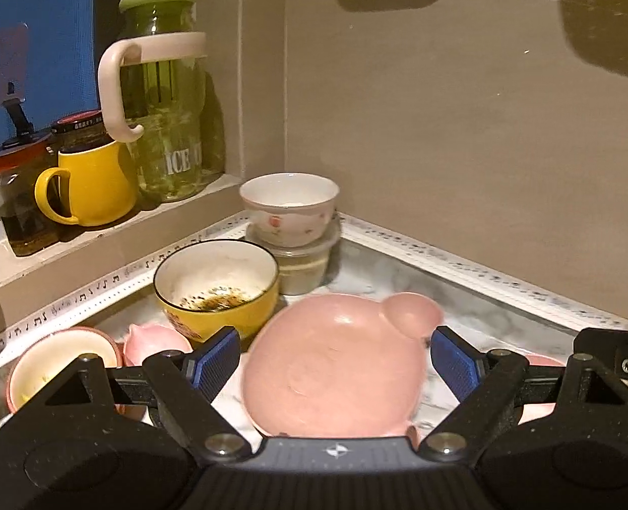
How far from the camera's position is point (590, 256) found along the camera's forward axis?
0.975ft

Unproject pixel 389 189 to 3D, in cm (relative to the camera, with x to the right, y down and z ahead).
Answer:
(8.8, -7.6, 42.9)

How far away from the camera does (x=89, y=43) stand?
35.3cm

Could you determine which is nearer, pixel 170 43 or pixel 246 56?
pixel 170 43

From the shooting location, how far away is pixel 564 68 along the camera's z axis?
247mm

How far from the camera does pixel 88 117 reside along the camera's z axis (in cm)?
30.5

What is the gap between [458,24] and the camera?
29.3cm

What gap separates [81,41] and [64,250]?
0.259 meters

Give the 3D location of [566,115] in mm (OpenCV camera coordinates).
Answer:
(224, -123, 264)

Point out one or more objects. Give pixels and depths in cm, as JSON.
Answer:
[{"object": "pink bear-shaped plastic plate", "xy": [335, 370], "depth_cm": 35.9}, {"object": "yellow bowl", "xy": [216, 287], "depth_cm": 43.5}]

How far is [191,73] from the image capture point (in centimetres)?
36.5

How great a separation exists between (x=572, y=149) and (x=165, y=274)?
0.422 metres

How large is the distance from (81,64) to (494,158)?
489mm

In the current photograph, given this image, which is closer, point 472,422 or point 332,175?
point 472,422

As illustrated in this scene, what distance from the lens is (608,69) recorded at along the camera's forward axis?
0.717ft

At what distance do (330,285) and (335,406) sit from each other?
191 millimetres

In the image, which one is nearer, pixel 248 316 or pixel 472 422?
pixel 472 422

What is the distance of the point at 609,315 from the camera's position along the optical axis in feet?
0.985
